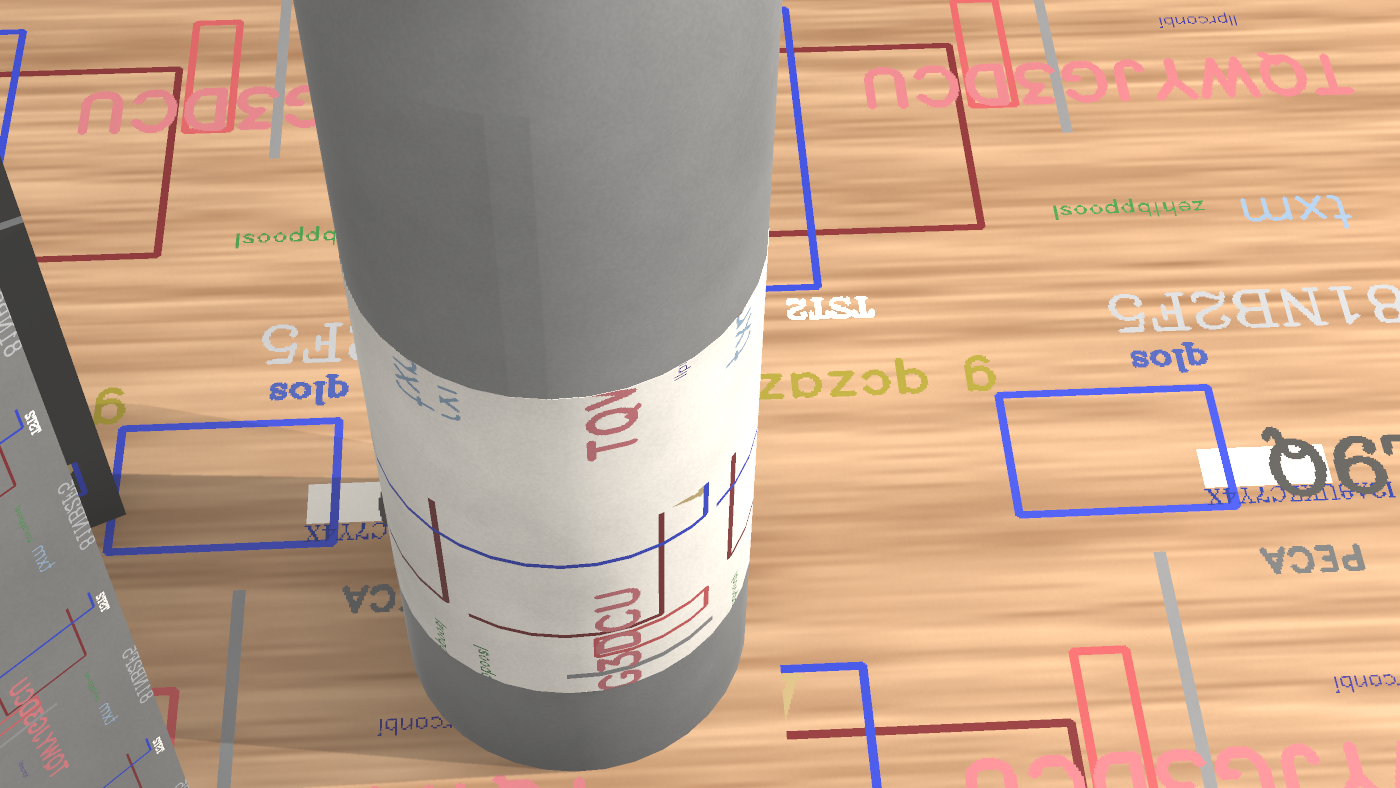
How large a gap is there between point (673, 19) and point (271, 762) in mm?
262

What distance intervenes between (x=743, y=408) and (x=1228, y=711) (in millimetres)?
175

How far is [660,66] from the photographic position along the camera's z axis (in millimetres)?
362

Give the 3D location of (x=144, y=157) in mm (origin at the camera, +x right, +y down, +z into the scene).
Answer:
(-170, -72, 668)

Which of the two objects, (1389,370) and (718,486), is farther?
(1389,370)

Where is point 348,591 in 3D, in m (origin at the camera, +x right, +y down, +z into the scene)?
(-0.093, 0.052, 0.576)

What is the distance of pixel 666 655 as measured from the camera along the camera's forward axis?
513 mm

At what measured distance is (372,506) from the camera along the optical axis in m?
0.592

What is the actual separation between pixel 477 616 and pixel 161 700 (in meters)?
0.110

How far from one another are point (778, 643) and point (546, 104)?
24.2 centimetres

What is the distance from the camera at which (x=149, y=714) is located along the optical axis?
17.32 inches

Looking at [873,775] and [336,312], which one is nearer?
[873,775]

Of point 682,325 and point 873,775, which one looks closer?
point 682,325

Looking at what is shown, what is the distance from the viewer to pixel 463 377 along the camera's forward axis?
1.380ft

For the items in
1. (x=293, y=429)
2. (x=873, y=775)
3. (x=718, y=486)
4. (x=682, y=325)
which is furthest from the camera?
(x=293, y=429)

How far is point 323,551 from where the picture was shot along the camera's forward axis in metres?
0.583

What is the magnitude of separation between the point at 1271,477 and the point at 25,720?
34.6cm

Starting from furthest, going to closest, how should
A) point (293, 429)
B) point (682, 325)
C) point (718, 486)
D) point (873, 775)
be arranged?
point (293, 429), point (873, 775), point (718, 486), point (682, 325)

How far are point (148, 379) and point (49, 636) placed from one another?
22.7 cm

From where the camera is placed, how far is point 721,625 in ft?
1.730

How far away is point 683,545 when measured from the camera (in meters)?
0.480

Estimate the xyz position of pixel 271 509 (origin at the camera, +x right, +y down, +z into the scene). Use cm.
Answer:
(-11.6, 3.1, 59.1)

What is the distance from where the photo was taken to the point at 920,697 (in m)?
0.559
